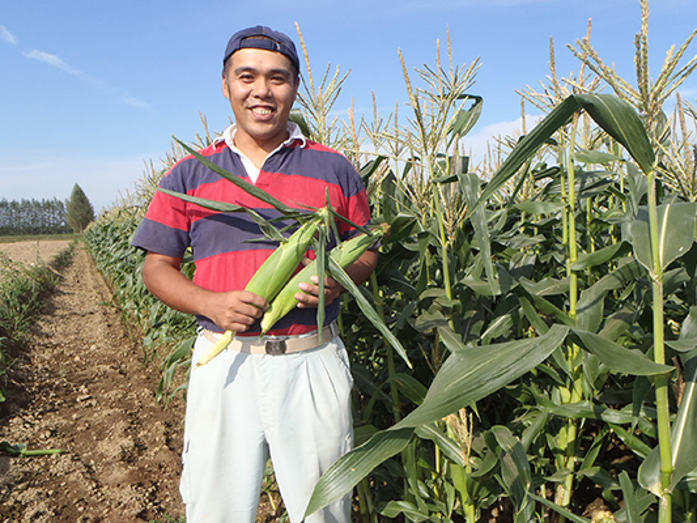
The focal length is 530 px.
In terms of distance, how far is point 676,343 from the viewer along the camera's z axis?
54.3 inches

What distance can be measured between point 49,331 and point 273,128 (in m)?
8.07

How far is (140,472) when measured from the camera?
12.6 feet

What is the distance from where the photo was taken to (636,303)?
2.08 m

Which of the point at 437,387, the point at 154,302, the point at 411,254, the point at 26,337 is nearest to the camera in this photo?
the point at 437,387

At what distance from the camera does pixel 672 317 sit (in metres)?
2.47

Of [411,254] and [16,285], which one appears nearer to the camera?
[411,254]

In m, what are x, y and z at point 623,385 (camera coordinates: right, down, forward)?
(1.33, 0.60, 2.55)

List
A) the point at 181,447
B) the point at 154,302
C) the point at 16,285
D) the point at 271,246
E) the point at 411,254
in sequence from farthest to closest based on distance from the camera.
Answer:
the point at 16,285, the point at 154,302, the point at 181,447, the point at 411,254, the point at 271,246

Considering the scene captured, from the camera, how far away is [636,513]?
4.72ft

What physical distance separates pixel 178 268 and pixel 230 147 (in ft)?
1.78

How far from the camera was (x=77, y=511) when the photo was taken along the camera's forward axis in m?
3.41

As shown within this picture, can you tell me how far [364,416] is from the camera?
2.47m

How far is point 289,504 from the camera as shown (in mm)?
2087

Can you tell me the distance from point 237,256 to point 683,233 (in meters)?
1.46

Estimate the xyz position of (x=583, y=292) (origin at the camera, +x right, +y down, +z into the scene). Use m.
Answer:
(0.89, 0.12, 1.99)

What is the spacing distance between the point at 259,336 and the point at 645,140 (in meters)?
1.36

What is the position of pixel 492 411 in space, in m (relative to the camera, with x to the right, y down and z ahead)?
(0.77, 0.80, 2.82)

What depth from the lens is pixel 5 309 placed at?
824 centimetres

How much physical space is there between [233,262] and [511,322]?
3.85 ft

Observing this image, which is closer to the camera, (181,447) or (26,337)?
(181,447)

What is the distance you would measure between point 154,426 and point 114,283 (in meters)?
7.82

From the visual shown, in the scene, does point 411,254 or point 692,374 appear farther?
point 411,254
